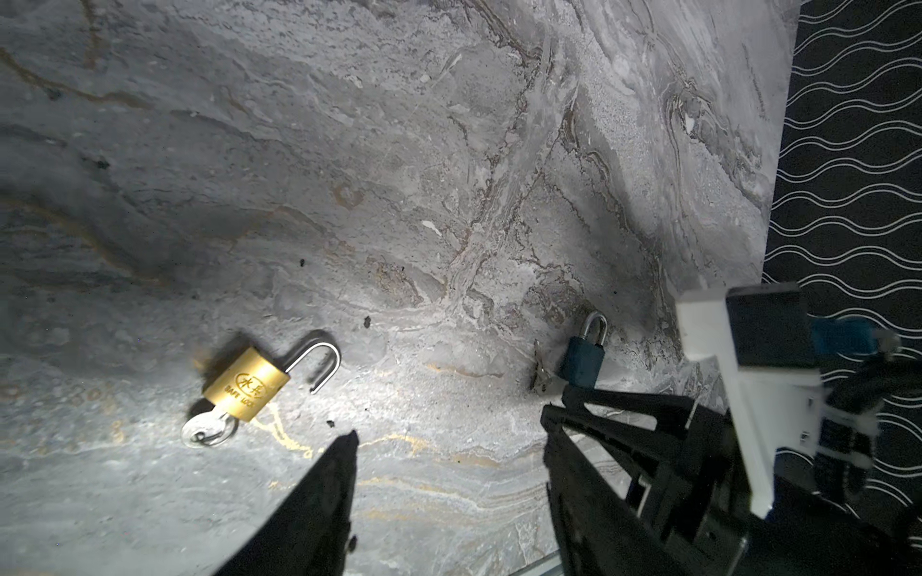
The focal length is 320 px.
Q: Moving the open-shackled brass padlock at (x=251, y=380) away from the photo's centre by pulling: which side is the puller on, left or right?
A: left
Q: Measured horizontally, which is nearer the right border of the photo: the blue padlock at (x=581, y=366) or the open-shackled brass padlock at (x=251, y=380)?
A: the blue padlock
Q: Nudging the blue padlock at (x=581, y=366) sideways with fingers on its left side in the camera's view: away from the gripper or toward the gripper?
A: away from the gripper
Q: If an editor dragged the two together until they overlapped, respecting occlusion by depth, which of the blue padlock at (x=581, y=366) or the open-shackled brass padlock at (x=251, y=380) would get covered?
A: the blue padlock
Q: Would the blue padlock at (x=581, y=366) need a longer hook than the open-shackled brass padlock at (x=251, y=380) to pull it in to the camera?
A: yes
